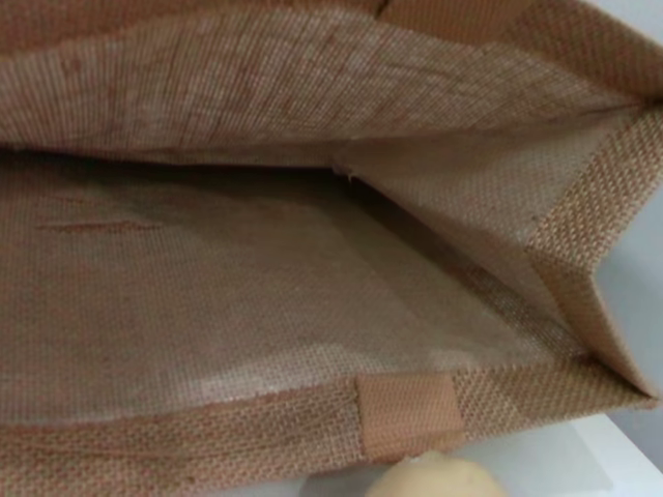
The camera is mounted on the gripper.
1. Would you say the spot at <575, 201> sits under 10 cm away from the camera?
No.
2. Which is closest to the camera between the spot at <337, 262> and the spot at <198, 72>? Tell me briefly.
Going with the spot at <198, 72>.
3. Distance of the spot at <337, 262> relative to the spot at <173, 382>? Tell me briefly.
Roughly 9.4 cm.
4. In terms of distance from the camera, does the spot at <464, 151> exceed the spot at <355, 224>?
No.
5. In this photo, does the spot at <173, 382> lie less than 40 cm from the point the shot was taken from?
Yes.
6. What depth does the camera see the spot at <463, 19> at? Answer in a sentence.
I'd estimate 17.5 cm.
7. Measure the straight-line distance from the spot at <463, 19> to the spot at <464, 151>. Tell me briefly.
7.2 cm
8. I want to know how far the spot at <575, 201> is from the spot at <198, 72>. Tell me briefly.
approx 12.5 cm
